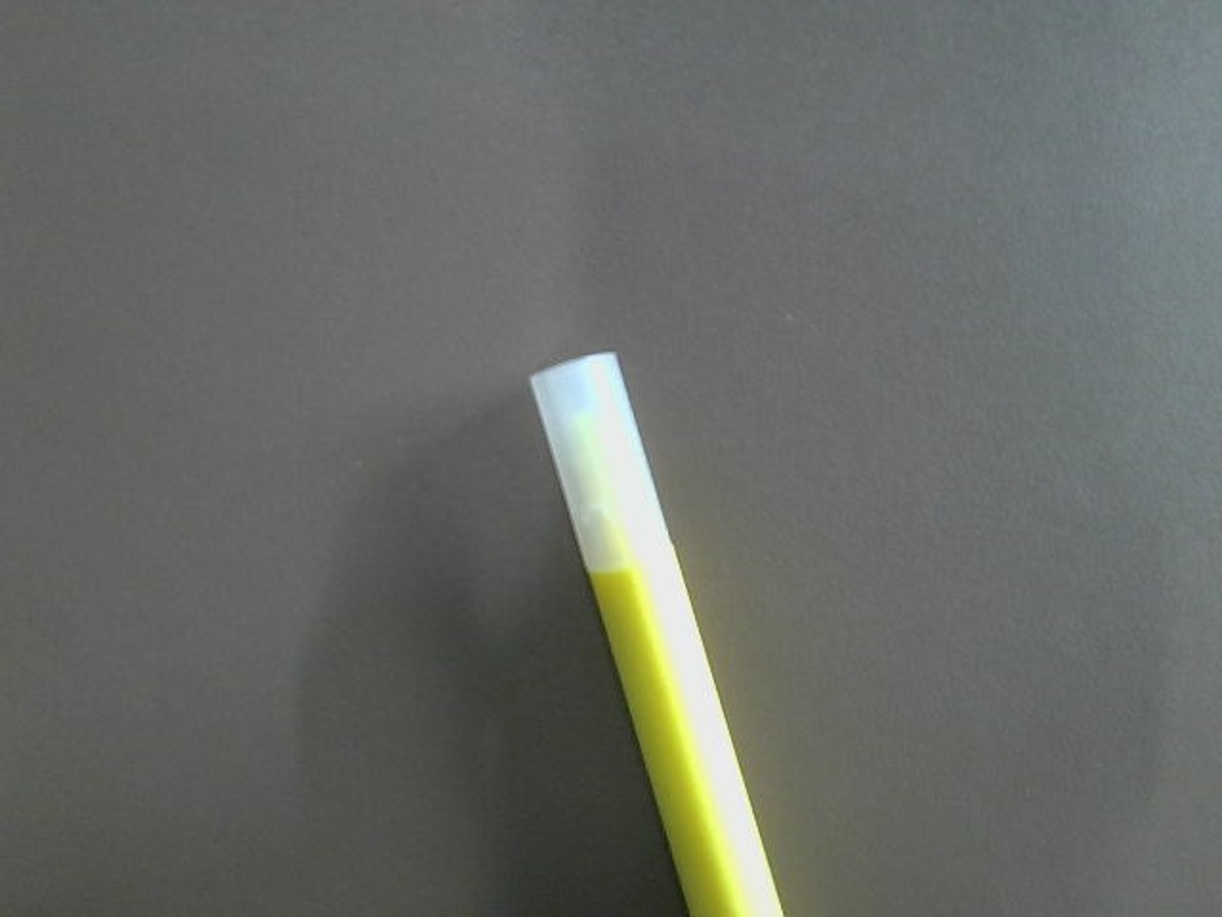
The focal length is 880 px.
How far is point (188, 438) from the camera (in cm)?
15.9
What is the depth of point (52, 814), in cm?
16.0
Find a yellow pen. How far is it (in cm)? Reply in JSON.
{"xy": [667, 707], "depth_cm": 14.7}
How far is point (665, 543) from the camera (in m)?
0.151
